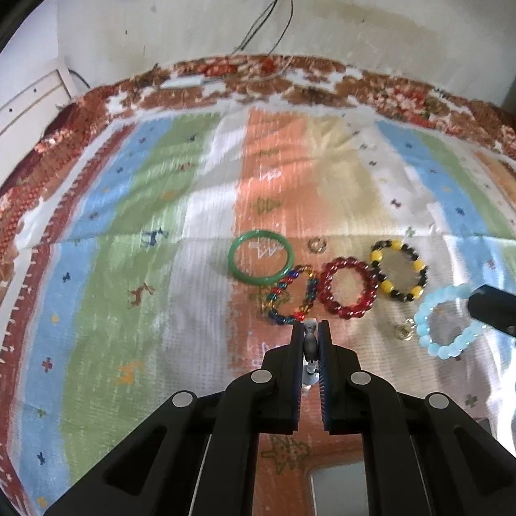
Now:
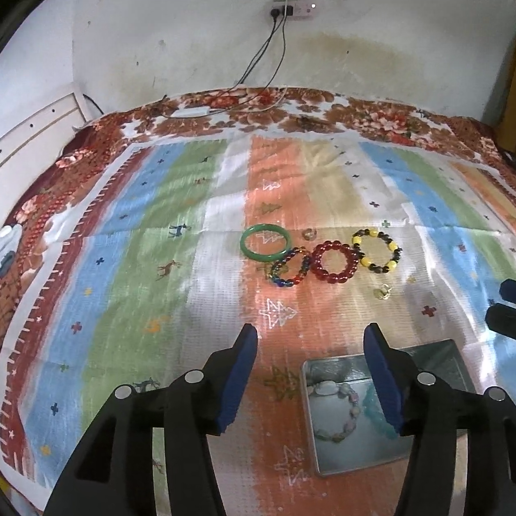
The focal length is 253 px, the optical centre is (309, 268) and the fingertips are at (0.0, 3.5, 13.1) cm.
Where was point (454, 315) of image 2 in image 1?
[481, 357]
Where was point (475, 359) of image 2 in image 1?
[497, 411]
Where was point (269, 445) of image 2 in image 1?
out of view
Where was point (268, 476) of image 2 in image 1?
out of view
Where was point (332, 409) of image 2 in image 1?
[341, 484]
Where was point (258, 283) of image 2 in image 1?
[251, 319]
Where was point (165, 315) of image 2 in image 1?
[138, 360]
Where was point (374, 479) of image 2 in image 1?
out of view
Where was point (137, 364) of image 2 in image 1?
[113, 427]
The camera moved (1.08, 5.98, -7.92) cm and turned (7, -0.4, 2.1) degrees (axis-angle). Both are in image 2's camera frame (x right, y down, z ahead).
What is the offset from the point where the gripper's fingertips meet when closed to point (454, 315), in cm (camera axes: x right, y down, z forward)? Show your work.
Match in image 1: (481, 357)
Lens distortion: too large to triangulate
Depth by eye ~ 29.3 cm
Right of the camera ~ 19.2 cm
Down from the camera ~ 6.2 cm
From the fingertips = (right, down, depth) - fingertips = (19.2, 6.2, 29.3) - (0.0, 3.5, 13.1) = (19.2, 2.7, 16.2) cm
If I closed now, would that point be between the fingertips? no
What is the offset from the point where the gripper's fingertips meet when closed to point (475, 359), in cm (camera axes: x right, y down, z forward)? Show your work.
Match in image 1: (497, 411)
Lens distortion: too large to triangulate
Depth by eye ~ 24.4 cm
Right of the camera ~ 20.0 cm
Down from the camera ~ 11.1 cm
From the fingertips = (right, down, depth) - fingertips = (20.0, 11.1, 24.4) - (0.0, 3.5, 13.1) = (20.0, 7.6, 11.3) cm
If I closed now, would that point be between the fingertips? no
